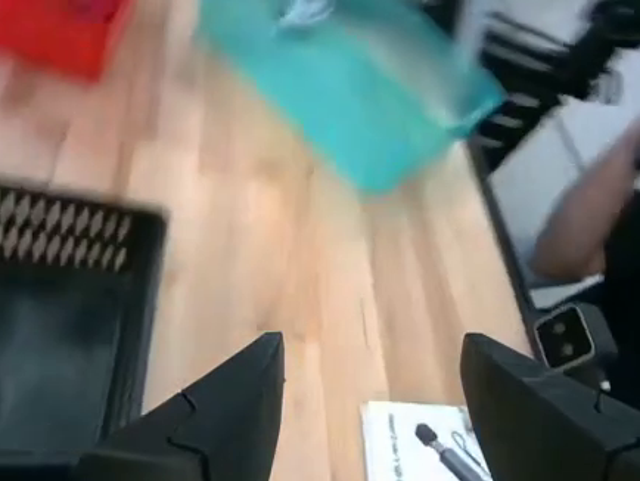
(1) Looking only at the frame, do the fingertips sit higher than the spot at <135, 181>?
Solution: no
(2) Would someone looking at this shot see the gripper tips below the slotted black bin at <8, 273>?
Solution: yes
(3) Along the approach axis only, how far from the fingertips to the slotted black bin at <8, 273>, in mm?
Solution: ~141 millimeters
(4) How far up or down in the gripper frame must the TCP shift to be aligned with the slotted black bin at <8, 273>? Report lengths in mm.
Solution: down by 34 millimeters
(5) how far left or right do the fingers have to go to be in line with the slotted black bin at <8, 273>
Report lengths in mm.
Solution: left by 183 millimeters
